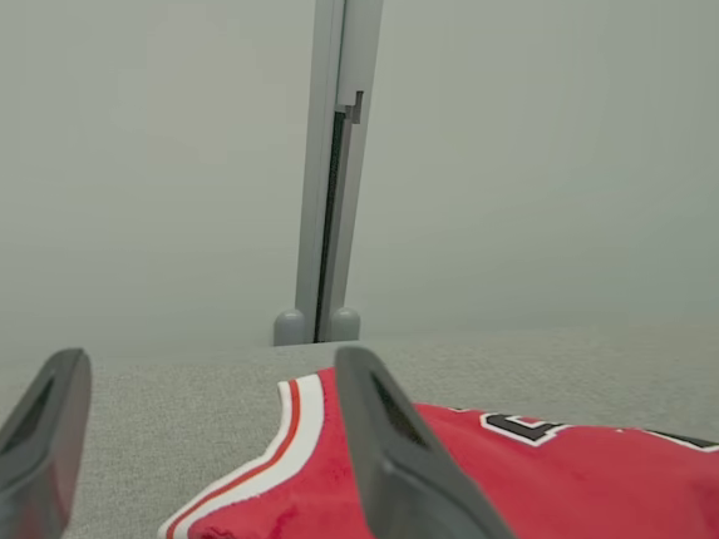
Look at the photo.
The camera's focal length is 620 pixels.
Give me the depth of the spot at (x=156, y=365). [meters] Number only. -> 0.409
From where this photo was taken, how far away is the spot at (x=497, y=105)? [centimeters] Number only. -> 77.7
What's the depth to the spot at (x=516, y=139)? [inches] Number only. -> 31.6
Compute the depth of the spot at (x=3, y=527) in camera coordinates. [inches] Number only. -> 2.4
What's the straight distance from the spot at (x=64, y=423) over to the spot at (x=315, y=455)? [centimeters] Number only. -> 15.4
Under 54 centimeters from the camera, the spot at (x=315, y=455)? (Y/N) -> Y
